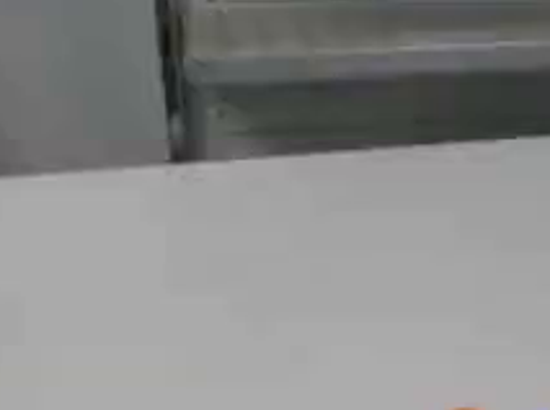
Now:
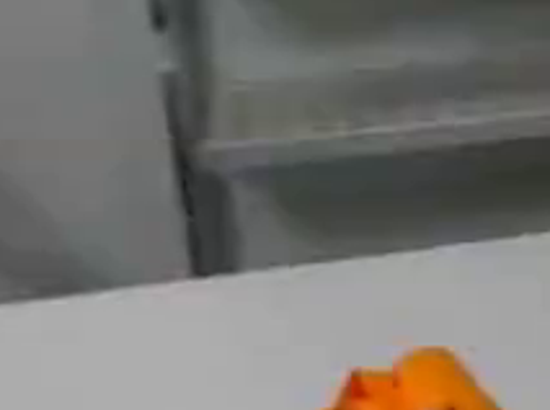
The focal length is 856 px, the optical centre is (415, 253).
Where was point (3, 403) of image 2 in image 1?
[38, 272]
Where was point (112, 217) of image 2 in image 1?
[67, 142]
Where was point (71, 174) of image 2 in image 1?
[24, 91]
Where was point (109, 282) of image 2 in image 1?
hidden
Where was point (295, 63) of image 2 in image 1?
out of view
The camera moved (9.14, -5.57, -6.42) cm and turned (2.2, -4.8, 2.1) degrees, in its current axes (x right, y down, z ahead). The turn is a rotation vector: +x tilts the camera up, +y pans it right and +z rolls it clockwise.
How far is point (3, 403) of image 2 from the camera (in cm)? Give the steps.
Same point in image 1: (38, 272)
Lens distortion: small
Corrected for the turn = (38, 272) rotated by (-2.2, 4.8, -2.1) degrees = (122, 316)
Shift in x = 122 − 3 = 119 px
Pixels from centre = 122 − 415 = -293 px
Depth = (focal length × move right − pixels from centre × move ahead) ÷ shift = (856 × 9.14 − (-293) × (-6.42)) ÷ 119 = (7823.84 − 1881.06) ÷ 119 = 5942.78 ÷ 119 = 49.9 cm
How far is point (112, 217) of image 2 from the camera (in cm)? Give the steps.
Same point in image 1: (67, 142)
Lens distortion: small
Corrected for the turn = (67, 142) rotated by (-2.2, 4.8, -2.1) degrees = (146, 189)
Shift in x = 146 − 112 = 34 px
Pixels from centre = 146 − 415 = -269 px
Depth = (focal length × move right − pixels from centre × move ahead) ÷ shift = (856 × 9.14 − (-269) × (-6.42)) ÷ 34 = (7823.84 − 1726.98) ÷ 34 = 6096.86 ÷ 34 = 179.3 cm
